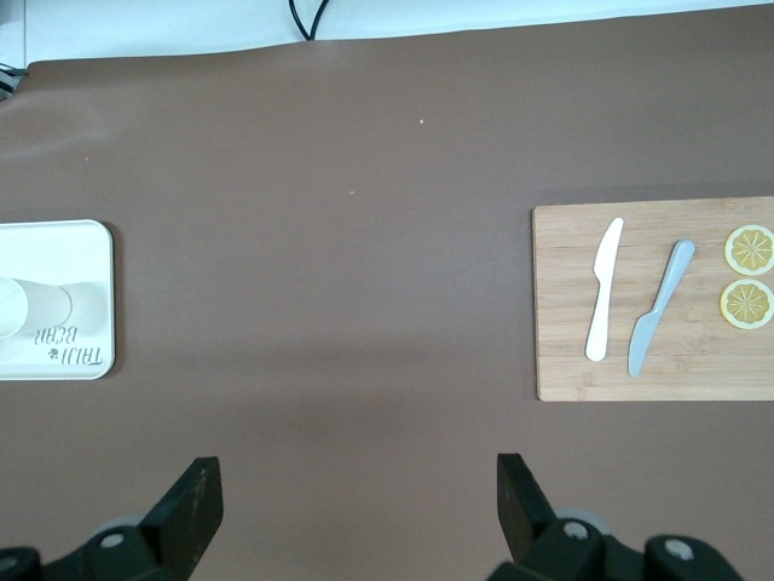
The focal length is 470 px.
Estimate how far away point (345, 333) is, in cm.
60.9
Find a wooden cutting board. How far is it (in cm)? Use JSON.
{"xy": [703, 357], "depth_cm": 54.9}
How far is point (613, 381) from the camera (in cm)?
55.9
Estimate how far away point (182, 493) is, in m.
0.12
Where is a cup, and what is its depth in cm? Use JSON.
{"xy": [30, 305], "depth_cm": 57.3}
